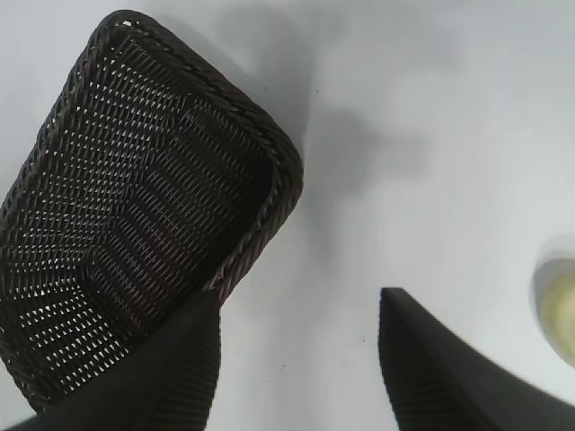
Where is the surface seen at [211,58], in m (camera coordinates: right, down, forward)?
(-0.067, -0.125, 0.395)

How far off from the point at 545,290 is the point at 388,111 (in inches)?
6.07

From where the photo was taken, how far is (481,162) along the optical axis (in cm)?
30.4

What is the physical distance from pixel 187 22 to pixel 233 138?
12.0cm

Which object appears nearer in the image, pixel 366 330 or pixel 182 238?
pixel 366 330

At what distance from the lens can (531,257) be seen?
0.950 ft

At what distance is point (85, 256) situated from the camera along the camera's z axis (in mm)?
403

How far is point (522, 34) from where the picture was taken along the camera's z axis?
0.298 m

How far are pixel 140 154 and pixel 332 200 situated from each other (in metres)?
0.169

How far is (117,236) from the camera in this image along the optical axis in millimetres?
406

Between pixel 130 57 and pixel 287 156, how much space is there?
0.145m

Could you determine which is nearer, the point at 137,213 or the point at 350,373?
the point at 350,373

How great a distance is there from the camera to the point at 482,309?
0.299m

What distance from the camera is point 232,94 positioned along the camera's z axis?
0.308m

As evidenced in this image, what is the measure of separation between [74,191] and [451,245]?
28.6 cm

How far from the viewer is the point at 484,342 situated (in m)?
0.298

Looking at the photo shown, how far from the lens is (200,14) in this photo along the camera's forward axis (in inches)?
15.79

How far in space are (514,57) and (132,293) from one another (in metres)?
0.343

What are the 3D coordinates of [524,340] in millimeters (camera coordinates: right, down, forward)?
(145, 84, 289)

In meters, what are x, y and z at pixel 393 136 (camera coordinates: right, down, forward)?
(0.073, -0.049, 0.328)
